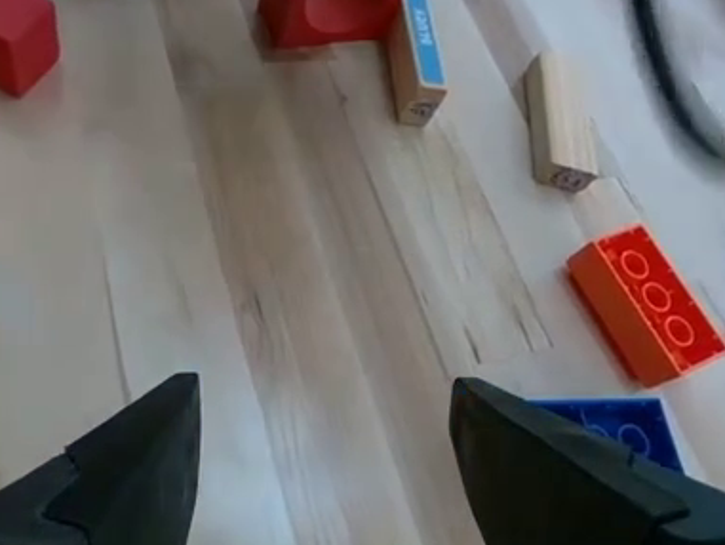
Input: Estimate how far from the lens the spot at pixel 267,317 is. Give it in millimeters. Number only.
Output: 233
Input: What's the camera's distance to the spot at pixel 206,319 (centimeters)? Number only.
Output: 22.4
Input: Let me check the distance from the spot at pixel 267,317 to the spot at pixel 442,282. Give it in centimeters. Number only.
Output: 7.9
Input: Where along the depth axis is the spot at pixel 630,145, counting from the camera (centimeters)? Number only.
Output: 35.1
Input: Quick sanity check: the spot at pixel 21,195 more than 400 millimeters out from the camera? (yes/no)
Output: no
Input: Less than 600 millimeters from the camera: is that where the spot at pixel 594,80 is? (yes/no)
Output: yes
